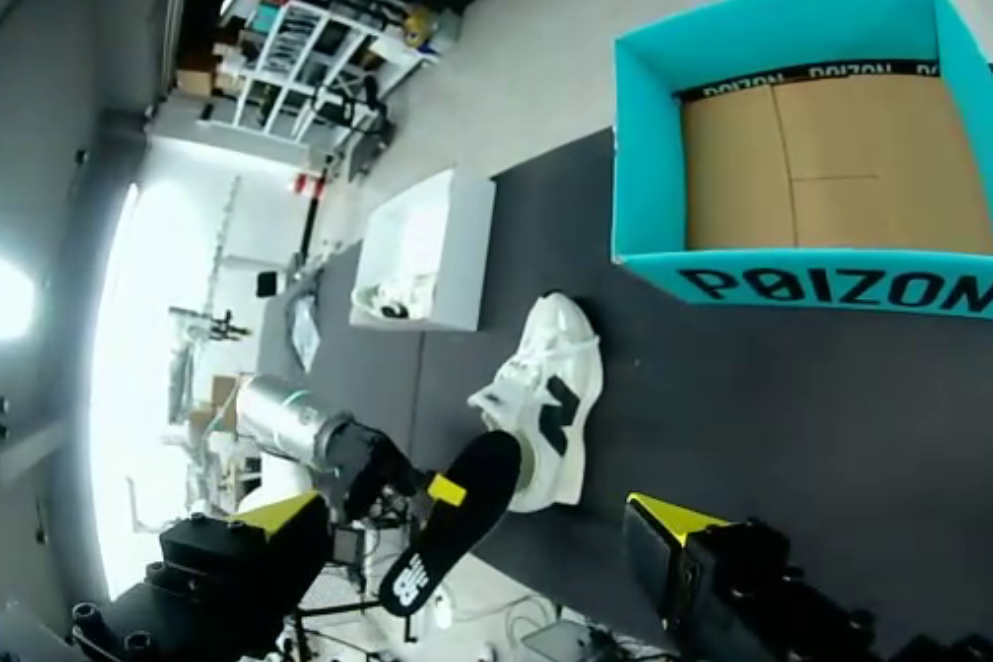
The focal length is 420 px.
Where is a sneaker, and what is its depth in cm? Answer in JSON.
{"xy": [538, 400], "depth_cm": 49.7}
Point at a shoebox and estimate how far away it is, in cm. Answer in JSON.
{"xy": [793, 136], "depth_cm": 32.2}
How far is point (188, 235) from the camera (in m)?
3.92
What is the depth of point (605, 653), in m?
1.01
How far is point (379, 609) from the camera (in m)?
2.52
